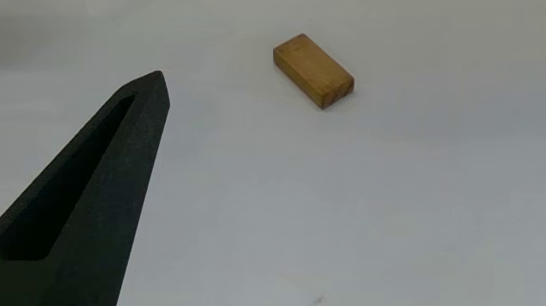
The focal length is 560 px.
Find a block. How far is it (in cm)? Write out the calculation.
Pixel: (318, 75)
Edge pixels: (298, 85), (327, 55)
Size in the image = sqrt((327 - 298)**2 + (85 - 55)**2) = 42 px
Physical size ~ 3.1 cm
Depth = focal length * physical size / size in the image = 560 * 3.1 / 42 = 41.3 cm
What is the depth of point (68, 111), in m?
0.390
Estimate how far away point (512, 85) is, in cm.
41.0
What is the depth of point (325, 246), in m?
0.324
